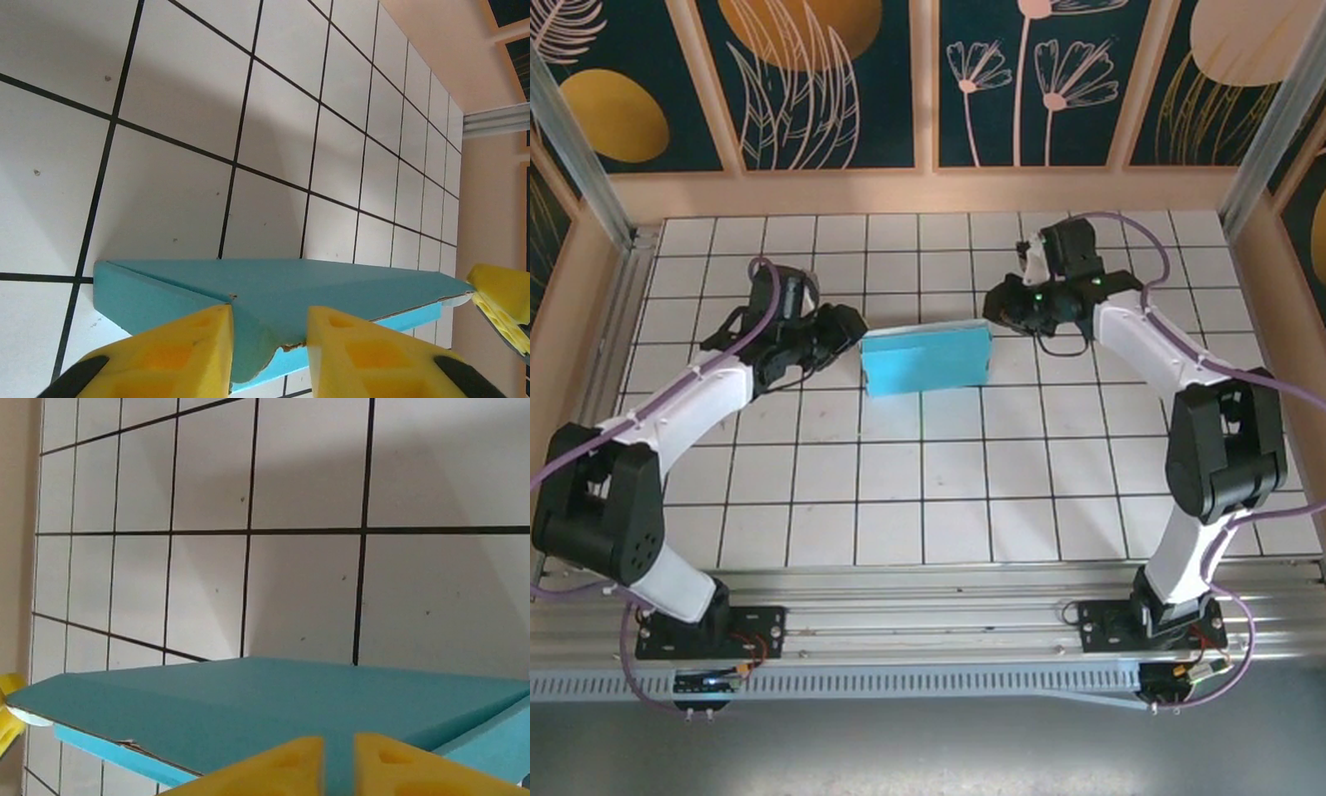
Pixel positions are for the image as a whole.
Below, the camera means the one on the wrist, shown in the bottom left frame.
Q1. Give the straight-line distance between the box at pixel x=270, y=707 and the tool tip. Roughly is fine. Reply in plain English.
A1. The distance from the fingertips to the box at pixel x=270, y=707 is 3 in.

